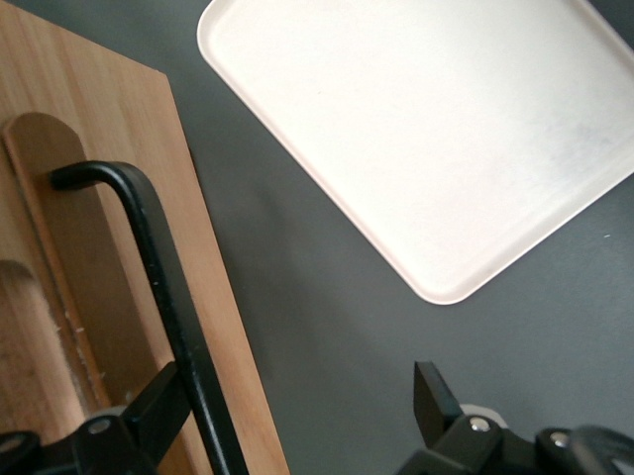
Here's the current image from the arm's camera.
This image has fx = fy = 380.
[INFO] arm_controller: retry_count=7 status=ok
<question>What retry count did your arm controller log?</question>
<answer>The arm controller logged a retry count of 7.</answer>
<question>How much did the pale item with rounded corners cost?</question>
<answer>Can't tell from the photo</answer>
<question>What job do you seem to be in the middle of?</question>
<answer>Possibly gripping or pulling a handle</answer>
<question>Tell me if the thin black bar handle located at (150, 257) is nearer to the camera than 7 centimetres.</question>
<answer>No</answer>
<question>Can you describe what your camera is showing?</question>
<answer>I see a wooden piece with a black bar handle on the left, a pale tray with rounded corners at the upper right, a dark grey surface, and black gripper parts along the bottom edge.</answer>
